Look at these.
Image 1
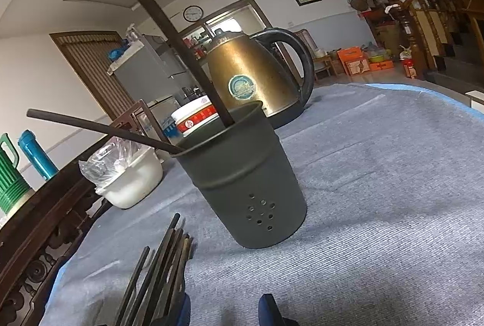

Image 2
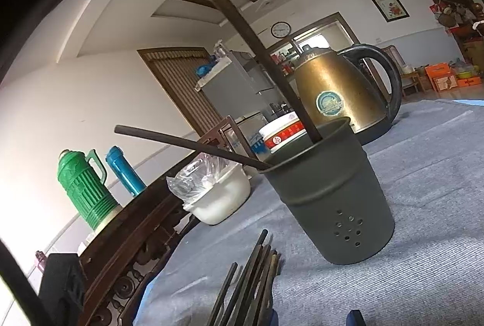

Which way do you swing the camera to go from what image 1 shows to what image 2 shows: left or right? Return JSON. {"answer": "left"}
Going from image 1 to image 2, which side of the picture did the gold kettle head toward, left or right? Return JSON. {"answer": "right"}
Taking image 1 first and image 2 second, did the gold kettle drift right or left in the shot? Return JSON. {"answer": "right"}
